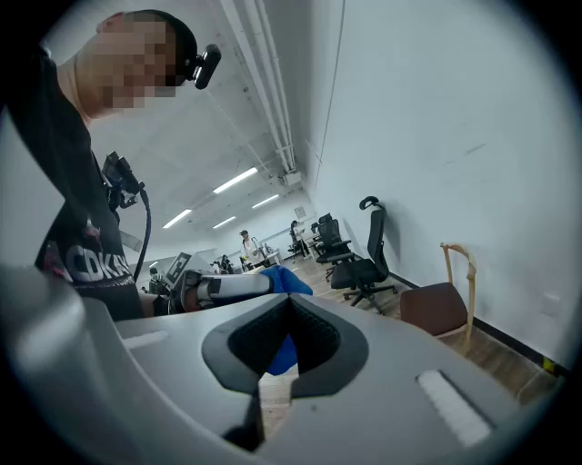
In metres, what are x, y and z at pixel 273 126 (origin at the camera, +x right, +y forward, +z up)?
(-0.291, 1.883, 1.601)

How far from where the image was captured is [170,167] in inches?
94.72

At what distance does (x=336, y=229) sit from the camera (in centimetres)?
267.7

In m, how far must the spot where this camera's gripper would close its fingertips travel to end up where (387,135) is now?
1.197

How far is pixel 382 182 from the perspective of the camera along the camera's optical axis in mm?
1105

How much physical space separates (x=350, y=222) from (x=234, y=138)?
3058 mm

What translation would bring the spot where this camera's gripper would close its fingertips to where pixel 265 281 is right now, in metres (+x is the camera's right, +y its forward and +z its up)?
(-0.022, 0.043, -0.008)

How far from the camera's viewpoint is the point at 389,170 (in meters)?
0.939

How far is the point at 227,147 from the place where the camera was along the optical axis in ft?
9.148

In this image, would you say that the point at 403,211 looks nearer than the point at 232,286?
No

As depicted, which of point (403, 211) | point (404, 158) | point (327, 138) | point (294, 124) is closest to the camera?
point (404, 158)

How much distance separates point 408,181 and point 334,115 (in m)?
1.086

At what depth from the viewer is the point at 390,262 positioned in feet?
4.972

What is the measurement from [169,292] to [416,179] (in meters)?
1.236

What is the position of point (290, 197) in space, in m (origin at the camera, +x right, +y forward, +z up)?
(-0.049, 5.633, 1.265)

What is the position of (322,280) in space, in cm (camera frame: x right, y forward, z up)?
(62.5, 267.8, -106.8)

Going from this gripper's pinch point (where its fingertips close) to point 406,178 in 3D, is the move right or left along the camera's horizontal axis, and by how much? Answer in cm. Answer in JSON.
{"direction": "right", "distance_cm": 83.8}

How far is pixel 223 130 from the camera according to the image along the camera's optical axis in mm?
2286

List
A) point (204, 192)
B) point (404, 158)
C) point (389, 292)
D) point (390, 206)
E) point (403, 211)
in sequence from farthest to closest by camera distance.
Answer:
point (204, 192), point (389, 292), point (390, 206), point (403, 211), point (404, 158)

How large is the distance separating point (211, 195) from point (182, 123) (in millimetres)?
2824

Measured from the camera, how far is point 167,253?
3966mm

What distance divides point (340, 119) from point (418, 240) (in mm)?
1389

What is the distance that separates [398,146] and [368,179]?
0.592m

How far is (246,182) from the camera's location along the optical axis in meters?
4.580

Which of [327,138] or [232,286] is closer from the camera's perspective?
[232,286]

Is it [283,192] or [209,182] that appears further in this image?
[283,192]

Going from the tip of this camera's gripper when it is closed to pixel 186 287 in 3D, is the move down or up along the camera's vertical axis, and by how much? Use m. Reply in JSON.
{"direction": "down", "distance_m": 0.028}
